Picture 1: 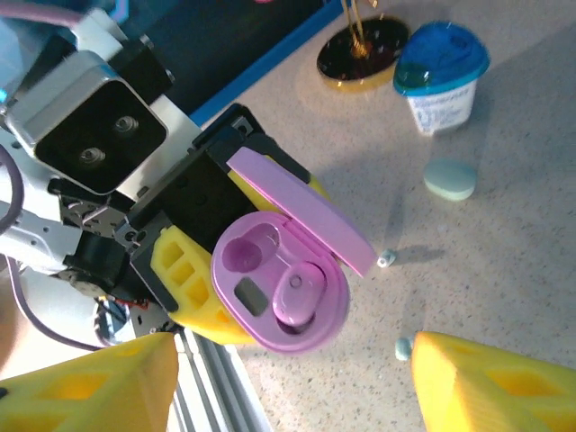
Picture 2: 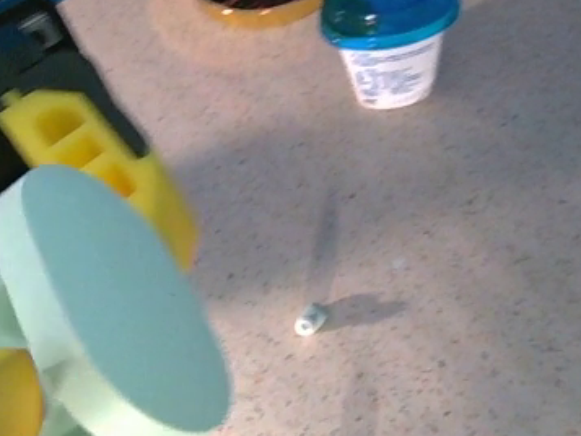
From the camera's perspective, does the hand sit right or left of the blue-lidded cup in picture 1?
left
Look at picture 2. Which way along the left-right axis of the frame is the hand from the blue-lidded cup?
left
